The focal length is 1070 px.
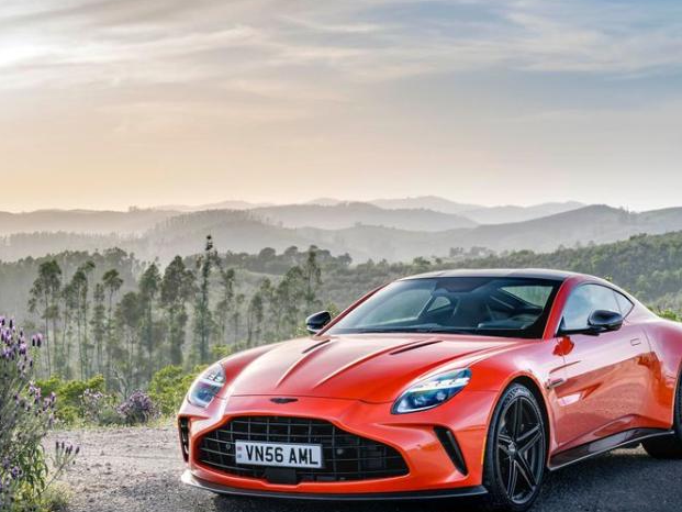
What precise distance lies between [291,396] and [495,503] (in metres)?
1.41

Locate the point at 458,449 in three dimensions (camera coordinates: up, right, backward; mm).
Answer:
(-1156, 699, -6464)

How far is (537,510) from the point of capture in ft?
23.1

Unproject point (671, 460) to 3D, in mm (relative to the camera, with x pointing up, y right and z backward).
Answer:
(-1679, 2707, -8961)

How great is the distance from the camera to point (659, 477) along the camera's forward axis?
8.23 meters

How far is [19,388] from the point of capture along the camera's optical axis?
6861mm

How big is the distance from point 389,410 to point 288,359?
1.09 meters

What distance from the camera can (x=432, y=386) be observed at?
6.62m

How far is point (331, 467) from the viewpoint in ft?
21.4

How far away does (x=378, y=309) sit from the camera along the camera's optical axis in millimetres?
8465

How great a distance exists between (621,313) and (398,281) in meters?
1.80

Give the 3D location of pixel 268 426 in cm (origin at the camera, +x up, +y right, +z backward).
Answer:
(-106, -45, -670)

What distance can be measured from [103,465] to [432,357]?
11.7 feet

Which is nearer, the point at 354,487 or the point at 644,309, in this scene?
the point at 354,487

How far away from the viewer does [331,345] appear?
761cm

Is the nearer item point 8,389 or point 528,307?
point 8,389

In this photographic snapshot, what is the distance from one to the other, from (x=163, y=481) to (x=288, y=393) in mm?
1987

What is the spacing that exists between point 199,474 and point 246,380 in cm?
69

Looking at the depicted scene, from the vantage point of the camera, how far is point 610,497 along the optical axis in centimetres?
749

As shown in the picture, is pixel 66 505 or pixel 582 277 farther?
pixel 582 277

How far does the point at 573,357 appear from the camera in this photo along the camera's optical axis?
7657 mm
